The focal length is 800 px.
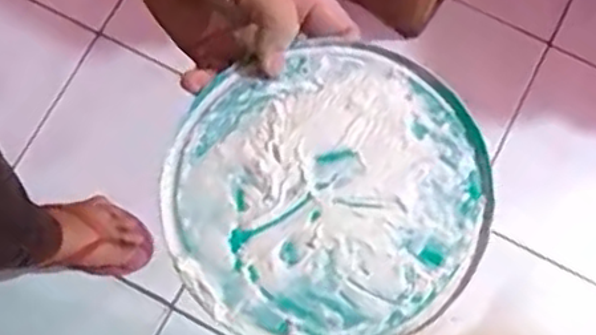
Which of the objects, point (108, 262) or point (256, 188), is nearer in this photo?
point (256, 188)

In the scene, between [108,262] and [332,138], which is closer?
[332,138]

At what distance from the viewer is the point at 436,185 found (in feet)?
1.284

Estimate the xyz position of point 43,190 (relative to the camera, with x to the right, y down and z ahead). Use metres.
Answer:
(-0.333, 0.030, 1.037)

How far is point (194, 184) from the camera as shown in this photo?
39.8 centimetres

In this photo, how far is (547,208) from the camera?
112.5 cm

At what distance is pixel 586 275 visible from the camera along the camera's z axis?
1.091 m

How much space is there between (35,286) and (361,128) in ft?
2.568

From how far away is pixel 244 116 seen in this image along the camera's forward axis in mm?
408

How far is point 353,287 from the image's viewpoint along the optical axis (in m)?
0.378

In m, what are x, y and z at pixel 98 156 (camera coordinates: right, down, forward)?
(-0.273, -0.016, 1.093)

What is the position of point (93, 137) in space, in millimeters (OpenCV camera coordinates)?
(-282, -41, 1099)

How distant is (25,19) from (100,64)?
0.120 m

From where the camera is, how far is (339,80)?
41.1cm

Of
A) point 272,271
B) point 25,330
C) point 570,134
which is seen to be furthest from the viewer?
point 570,134

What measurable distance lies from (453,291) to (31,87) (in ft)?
2.803

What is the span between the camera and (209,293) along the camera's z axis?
0.379 metres

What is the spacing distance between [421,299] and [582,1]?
3.482 feet

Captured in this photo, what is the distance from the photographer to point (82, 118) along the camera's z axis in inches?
43.46

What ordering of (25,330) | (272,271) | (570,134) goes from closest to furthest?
(272,271) < (25,330) < (570,134)

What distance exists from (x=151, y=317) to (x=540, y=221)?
0.542 m

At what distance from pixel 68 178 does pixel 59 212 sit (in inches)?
1.94

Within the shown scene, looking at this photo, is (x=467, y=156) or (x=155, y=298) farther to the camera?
(x=155, y=298)
